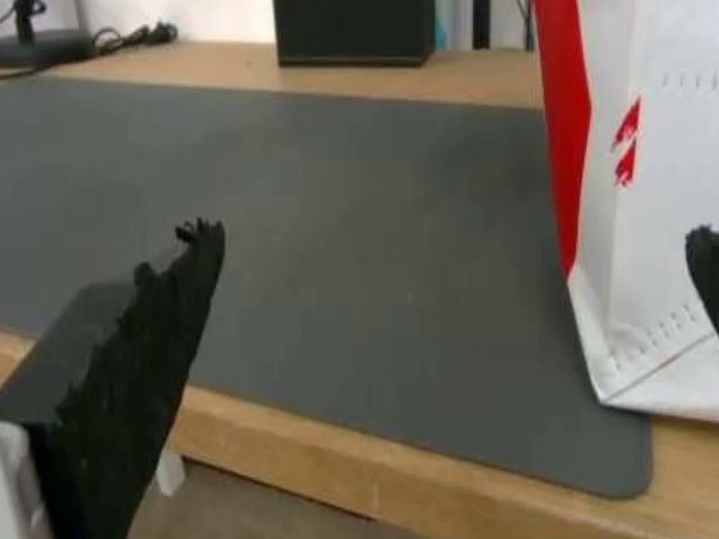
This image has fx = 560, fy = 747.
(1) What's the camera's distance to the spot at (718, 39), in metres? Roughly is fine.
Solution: The spot at (718, 39) sits about 0.17 m away.
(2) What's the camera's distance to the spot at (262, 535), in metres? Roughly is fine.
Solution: The spot at (262, 535) sits about 1.26 m away.
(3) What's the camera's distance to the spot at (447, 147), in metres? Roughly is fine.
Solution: The spot at (447, 147) sits about 0.50 m away.
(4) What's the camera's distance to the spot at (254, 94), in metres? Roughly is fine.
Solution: The spot at (254, 94) sits about 0.68 m away.
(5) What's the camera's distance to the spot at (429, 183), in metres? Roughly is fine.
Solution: The spot at (429, 183) sits about 0.45 m away.
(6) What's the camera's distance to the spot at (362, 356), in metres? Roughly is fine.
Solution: The spot at (362, 356) sits about 0.29 m away.
